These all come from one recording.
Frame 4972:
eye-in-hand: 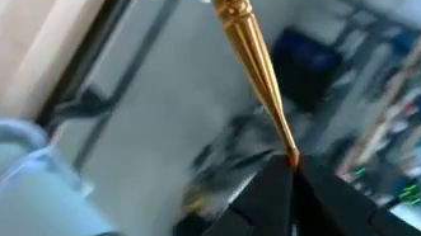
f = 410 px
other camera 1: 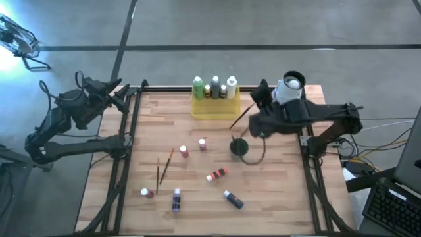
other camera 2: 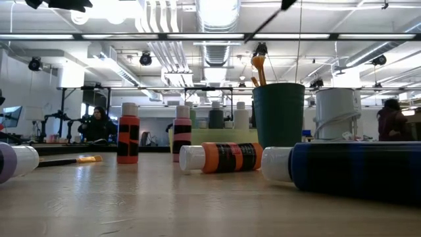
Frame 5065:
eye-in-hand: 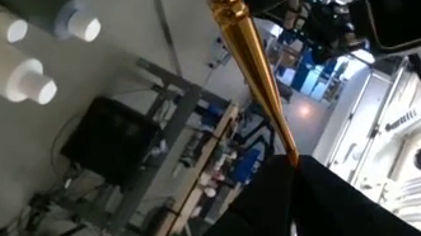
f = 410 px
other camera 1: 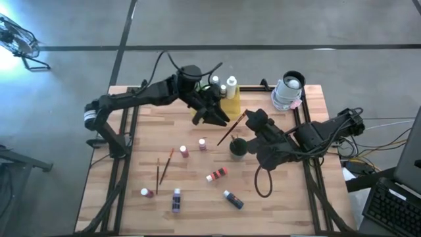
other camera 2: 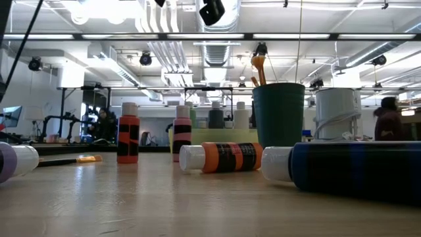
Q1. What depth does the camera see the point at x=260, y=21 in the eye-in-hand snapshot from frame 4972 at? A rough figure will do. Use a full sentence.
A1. The distance between the camera and the point at x=260, y=21 in the eye-in-hand snapshot from frame 4972 comes out to 2.5 metres.

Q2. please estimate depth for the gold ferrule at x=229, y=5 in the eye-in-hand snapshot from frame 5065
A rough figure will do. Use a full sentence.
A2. Seen from the camera, the gold ferrule at x=229, y=5 in the eye-in-hand snapshot from frame 5065 lies at a depth of 0.1 metres.

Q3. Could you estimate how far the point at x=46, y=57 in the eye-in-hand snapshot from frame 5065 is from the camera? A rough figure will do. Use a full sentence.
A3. The camera is separated from the point at x=46, y=57 in the eye-in-hand snapshot from frame 5065 by 2.2 metres.

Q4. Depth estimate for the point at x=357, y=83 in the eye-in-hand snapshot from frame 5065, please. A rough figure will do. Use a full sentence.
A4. The distance between the lens and the point at x=357, y=83 in the eye-in-hand snapshot from frame 5065 is 4.6 metres.

